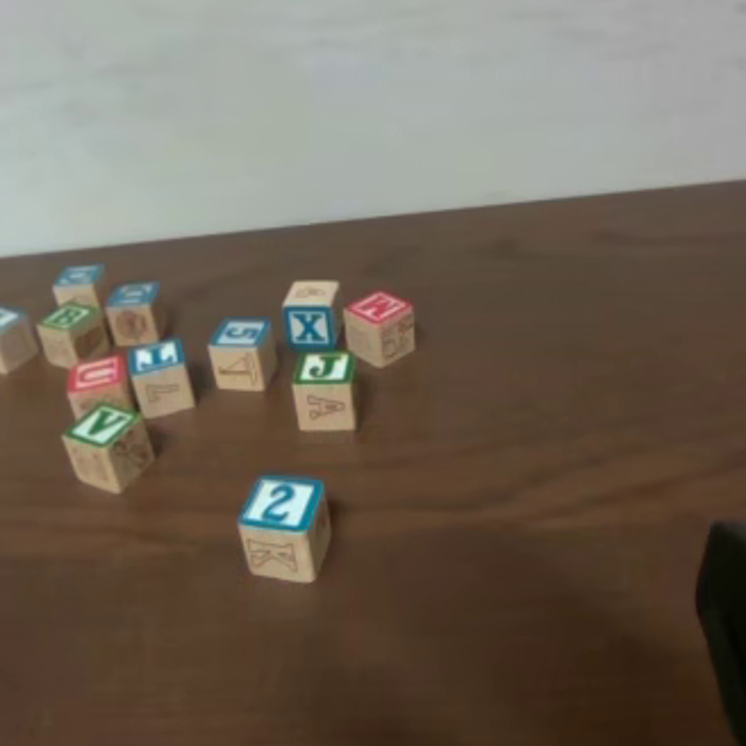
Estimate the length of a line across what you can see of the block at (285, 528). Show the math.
Real span ≈ 4.1 cm
Edges: (285, 478), (285, 578)
Apparent span = 578 - 478 = 100 px
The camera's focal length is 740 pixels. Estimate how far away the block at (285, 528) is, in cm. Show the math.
Distance = focal length × real span / apparent span = 740 × 4.1 / 100 = 30.3 cm
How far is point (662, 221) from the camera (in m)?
0.539
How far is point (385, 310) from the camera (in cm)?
42.4
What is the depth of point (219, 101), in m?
0.571
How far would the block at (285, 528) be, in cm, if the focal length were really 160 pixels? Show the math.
Distance = focal length × real span / apparent span = 160 × 4.1 / 100 = 6.6 cm
